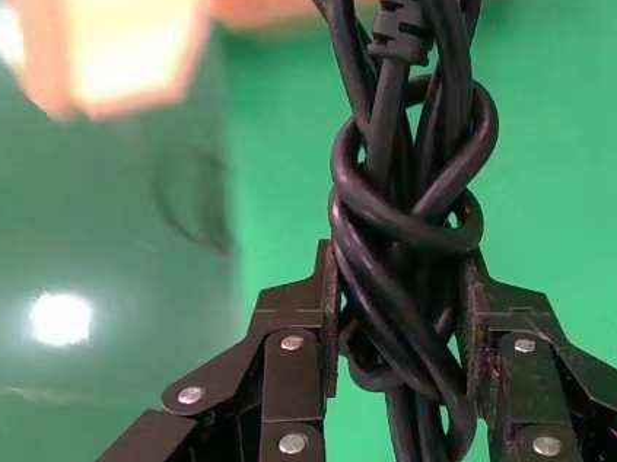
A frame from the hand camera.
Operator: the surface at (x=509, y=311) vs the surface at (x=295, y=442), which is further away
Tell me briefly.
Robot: The surface at (x=509, y=311) is deeper.
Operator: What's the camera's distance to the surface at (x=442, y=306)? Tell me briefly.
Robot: Somewhere near 14.9 cm.
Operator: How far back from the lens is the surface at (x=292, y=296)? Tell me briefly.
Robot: Maybe 13.8 cm.
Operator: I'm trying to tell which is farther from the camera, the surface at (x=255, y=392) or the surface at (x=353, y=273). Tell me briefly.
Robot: The surface at (x=353, y=273) is further.
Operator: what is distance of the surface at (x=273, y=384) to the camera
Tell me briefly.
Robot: Around 10.5 cm.
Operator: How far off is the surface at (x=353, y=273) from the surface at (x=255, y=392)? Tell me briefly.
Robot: Approximately 4.0 cm.
